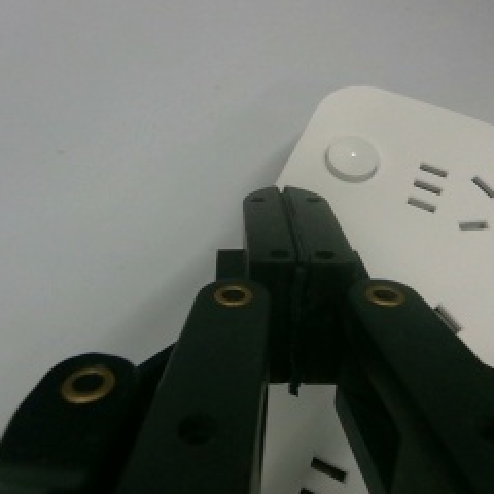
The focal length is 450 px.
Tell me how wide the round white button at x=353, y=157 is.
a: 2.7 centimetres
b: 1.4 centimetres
b: 1.4 centimetres
